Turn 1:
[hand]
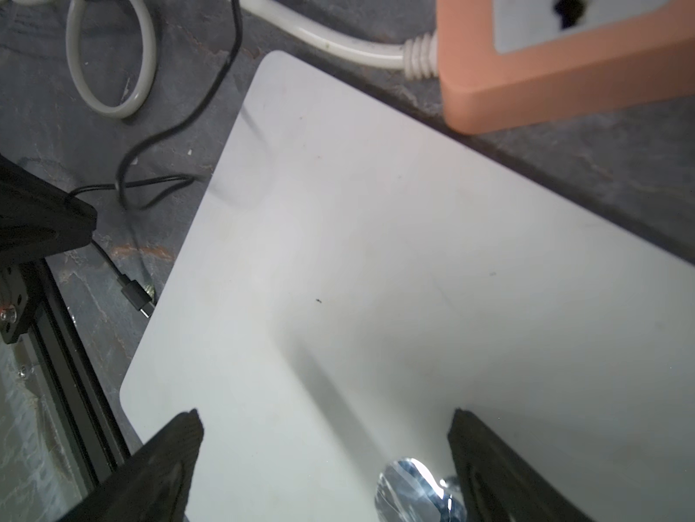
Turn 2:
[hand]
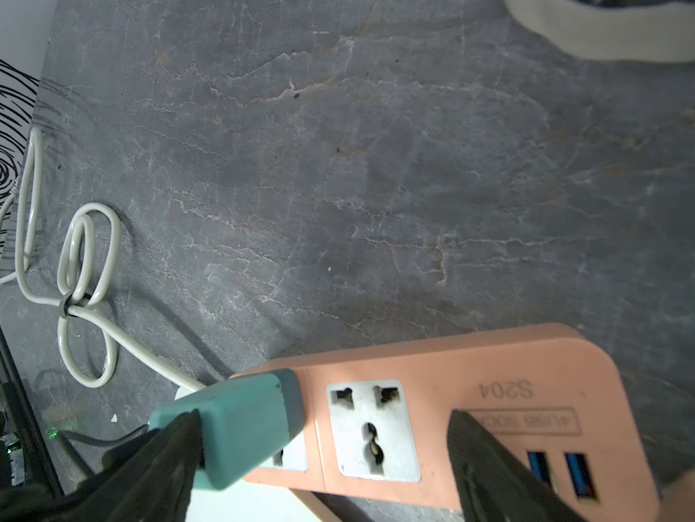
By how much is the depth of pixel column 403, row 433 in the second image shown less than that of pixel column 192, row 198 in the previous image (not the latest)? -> 5.7 cm.
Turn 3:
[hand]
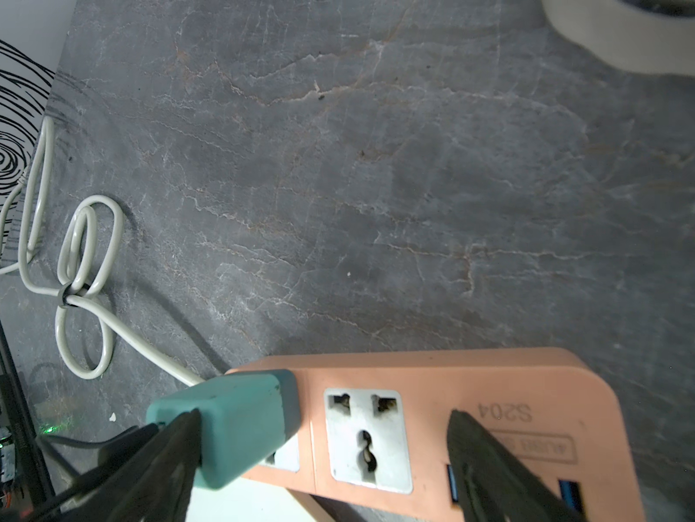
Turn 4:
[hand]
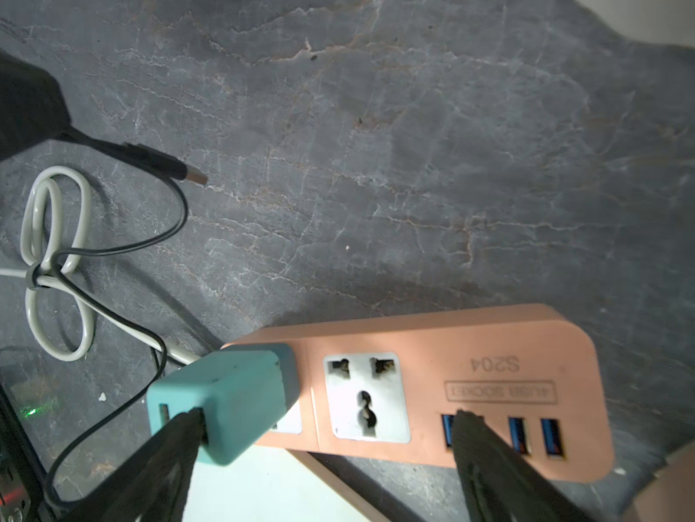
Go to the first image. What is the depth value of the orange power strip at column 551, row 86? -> Roughly 8.3 cm.
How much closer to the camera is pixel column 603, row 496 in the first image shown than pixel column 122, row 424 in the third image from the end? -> 16.0 cm.
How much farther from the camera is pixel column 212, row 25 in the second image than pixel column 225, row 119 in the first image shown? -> 5.0 cm.
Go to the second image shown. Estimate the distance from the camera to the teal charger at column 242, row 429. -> Roughly 9.9 cm.
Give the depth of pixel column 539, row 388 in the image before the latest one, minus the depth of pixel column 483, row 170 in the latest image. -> -3.8 cm.
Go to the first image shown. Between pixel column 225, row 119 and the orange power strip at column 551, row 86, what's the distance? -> Roughly 14.6 cm.
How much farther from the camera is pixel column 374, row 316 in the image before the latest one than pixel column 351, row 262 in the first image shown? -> 3.5 cm.
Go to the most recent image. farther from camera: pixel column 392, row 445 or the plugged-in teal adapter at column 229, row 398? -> Pixel column 392, row 445.
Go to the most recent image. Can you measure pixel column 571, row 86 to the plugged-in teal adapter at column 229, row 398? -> Roughly 16.8 cm.
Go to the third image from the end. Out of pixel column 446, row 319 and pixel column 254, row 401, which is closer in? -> Pixel column 254, row 401.
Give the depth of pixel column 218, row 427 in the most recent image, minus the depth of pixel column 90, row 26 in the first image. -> -11.7 cm.
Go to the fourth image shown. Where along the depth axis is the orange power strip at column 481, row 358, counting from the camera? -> Roughly 10.8 cm.
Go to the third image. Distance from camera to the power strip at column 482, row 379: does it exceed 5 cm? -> Yes.
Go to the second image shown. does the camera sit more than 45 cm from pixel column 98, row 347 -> No.
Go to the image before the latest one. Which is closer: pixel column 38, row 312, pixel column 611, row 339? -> Pixel column 611, row 339.
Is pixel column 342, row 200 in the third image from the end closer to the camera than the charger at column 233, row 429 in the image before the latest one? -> No.
